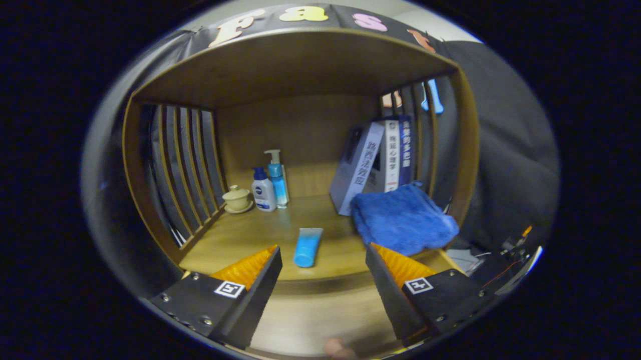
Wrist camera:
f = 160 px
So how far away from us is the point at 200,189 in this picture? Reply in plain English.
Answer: Looks like 32.6cm.
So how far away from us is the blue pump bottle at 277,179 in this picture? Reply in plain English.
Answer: Looks like 42.9cm.
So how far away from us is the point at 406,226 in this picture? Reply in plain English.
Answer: Looks like 23.4cm.
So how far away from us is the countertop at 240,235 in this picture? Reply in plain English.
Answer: Looks like 32.2cm.
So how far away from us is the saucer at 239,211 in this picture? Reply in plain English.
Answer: Looks like 41.5cm.
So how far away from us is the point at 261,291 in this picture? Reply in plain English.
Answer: Looks like 7.7cm.
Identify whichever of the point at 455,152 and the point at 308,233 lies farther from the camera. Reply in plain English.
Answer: Probably the point at 455,152.
